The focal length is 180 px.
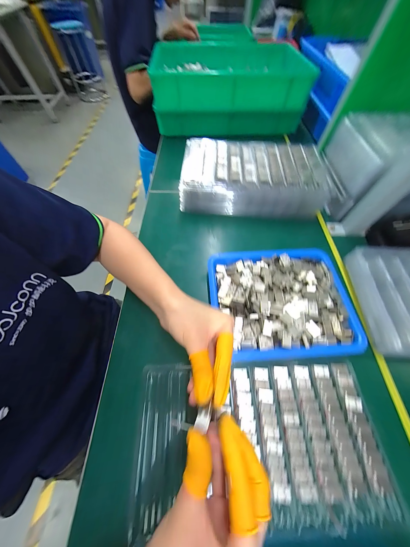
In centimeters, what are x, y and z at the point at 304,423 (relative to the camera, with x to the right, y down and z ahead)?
(12.2, 18.6, 22.3)

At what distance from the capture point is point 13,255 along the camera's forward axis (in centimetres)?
17.4

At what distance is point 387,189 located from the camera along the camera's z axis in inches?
11.63

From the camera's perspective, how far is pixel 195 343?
0.184m

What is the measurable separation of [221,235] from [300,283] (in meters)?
0.225

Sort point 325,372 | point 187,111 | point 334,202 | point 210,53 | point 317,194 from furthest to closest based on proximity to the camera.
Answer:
point 210,53 > point 187,111 > point 334,202 > point 317,194 > point 325,372

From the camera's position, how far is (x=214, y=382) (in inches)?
6.50

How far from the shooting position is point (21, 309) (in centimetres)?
19.0

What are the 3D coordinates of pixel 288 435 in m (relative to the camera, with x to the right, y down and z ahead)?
(0.101, 0.195, 0.218)

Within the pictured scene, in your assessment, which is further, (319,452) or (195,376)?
(319,452)

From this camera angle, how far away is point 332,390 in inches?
9.43

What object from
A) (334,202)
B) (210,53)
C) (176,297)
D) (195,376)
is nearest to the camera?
(195,376)

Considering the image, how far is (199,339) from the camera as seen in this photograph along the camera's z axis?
185 mm

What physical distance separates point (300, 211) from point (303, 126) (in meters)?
0.398

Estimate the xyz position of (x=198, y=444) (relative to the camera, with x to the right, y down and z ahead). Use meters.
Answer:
(-0.005, 0.129, 0.136)

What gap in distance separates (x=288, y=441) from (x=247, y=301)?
17.2cm

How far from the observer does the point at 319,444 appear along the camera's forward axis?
214 millimetres

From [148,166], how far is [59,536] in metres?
1.730

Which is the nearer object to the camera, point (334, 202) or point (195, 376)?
point (195, 376)

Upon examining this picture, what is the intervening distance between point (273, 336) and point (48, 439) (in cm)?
34.7

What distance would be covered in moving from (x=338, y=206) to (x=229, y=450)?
46.7 cm

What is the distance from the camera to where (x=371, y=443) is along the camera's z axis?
214mm

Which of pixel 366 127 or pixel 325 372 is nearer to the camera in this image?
pixel 325 372
